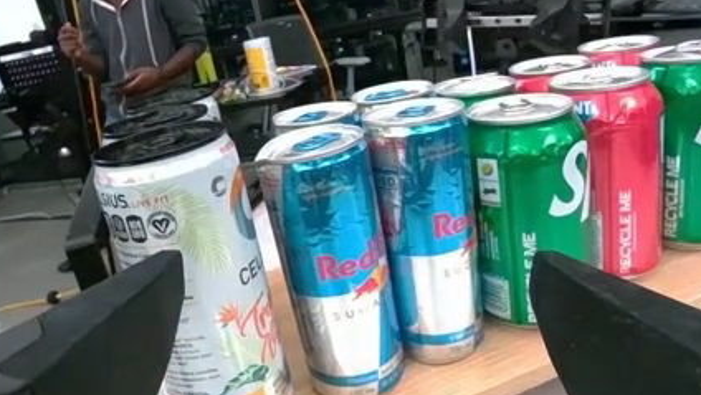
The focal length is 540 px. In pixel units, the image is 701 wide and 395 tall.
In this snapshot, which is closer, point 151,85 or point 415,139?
point 415,139

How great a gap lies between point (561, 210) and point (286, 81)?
2.027 meters

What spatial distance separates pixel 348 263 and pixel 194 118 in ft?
0.321

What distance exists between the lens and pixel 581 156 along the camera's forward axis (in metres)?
0.273

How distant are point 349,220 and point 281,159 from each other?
0.041 m

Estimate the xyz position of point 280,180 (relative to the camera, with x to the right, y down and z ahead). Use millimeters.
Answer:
(-32, -7, 239)

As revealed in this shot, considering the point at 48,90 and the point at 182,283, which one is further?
the point at 48,90

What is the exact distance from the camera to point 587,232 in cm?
29.2

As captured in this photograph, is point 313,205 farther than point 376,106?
No

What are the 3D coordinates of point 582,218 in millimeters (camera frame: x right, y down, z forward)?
(118, 11, 285)

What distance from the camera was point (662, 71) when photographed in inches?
12.84

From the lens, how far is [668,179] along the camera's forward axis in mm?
341

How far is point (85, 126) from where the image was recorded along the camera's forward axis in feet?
7.474

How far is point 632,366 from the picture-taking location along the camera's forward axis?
3.20 inches

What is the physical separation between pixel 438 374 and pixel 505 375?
33 mm

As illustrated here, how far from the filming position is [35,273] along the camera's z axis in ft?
8.889

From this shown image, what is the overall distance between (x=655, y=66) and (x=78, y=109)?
2.381m

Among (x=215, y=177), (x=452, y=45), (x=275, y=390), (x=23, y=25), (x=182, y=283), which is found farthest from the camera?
(x=23, y=25)

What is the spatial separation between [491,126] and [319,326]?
131 mm

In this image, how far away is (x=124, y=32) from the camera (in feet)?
5.855

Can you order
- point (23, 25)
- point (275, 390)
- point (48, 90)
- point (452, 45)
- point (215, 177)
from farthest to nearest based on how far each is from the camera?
point (23, 25) > point (48, 90) > point (452, 45) > point (275, 390) > point (215, 177)

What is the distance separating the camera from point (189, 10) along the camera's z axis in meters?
1.822

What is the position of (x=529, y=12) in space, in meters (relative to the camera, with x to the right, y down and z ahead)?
(0.176, -0.183, 0.538)
